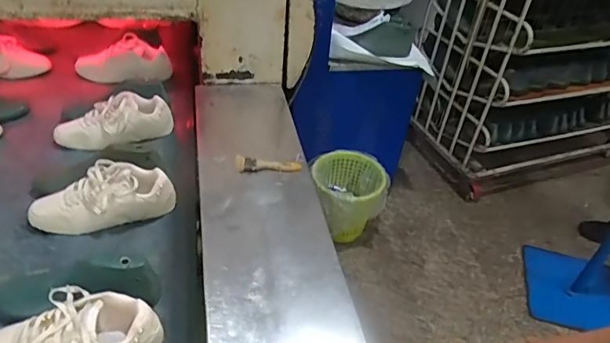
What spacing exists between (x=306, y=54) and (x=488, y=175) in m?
1.08

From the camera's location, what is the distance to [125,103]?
103.7cm

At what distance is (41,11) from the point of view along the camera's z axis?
3.373 ft

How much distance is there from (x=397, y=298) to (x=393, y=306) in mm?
39

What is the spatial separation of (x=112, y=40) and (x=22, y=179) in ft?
1.82

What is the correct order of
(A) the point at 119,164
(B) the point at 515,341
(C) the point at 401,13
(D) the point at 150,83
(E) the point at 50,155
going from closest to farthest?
(A) the point at 119,164
(E) the point at 50,155
(D) the point at 150,83
(B) the point at 515,341
(C) the point at 401,13

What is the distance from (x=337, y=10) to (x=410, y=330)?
1.17 m

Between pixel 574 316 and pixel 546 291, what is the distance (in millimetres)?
114

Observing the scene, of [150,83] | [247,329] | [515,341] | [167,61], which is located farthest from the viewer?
[515,341]

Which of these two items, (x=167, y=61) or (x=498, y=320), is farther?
(x=498, y=320)

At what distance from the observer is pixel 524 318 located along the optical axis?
60.21 inches

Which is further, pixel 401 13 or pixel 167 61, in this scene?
pixel 401 13

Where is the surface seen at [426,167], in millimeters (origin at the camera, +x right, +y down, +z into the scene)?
(568, -20, 2128)

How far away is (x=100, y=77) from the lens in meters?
1.26

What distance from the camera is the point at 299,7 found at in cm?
116.0

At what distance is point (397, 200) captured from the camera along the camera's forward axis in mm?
1920

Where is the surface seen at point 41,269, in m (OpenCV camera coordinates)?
(-0.452, 0.169, 0.785)

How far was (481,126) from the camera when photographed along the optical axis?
5.642ft

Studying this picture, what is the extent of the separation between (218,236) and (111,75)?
0.69 metres

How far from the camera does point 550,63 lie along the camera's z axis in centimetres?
158.1

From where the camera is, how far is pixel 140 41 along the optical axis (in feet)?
4.26

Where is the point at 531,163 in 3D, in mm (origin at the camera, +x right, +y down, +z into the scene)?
(966, -35, 1943)

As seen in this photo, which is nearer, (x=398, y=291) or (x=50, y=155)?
(x=50, y=155)
